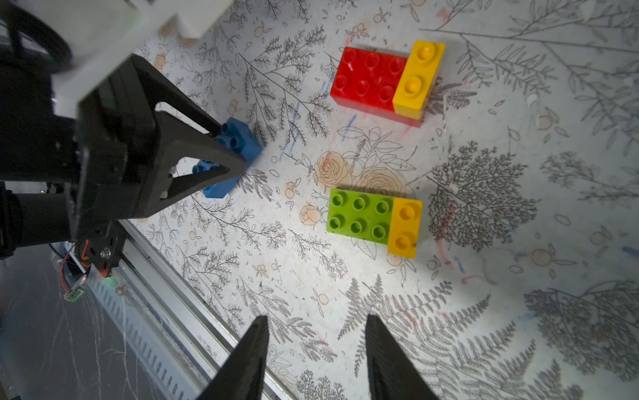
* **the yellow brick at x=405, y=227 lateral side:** Right.
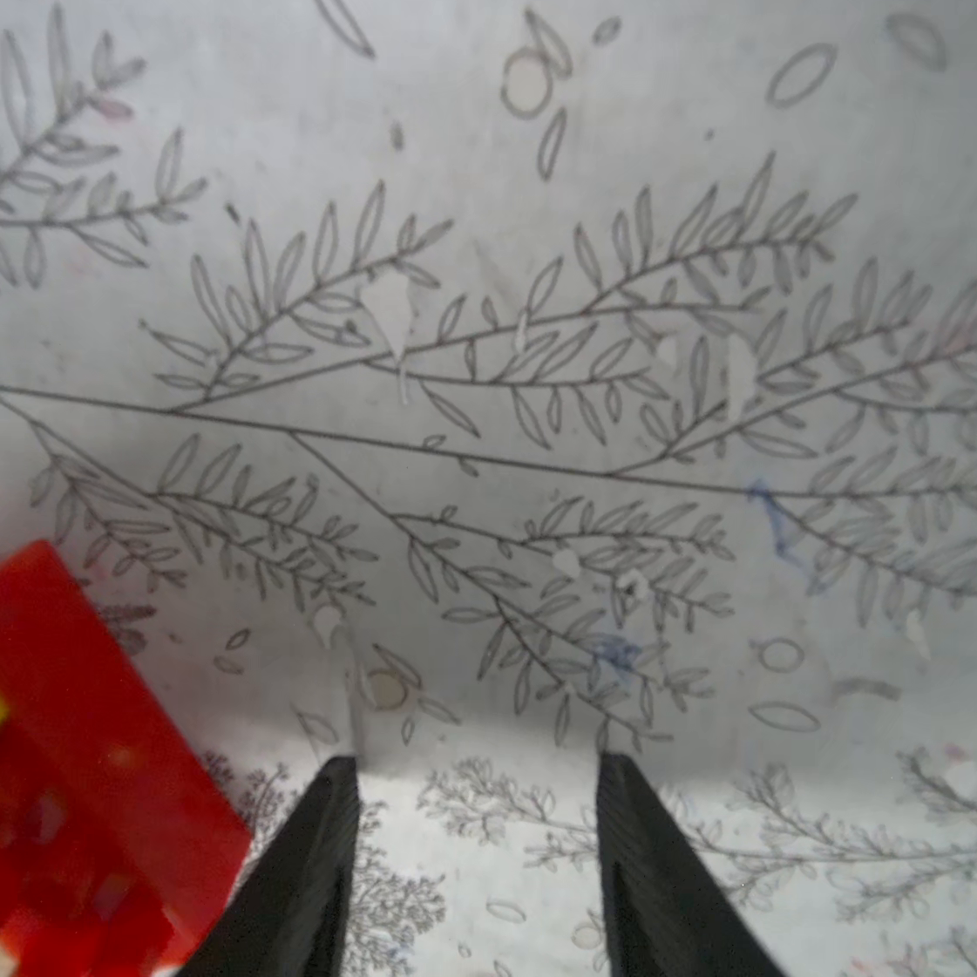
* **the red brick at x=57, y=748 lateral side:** Left.
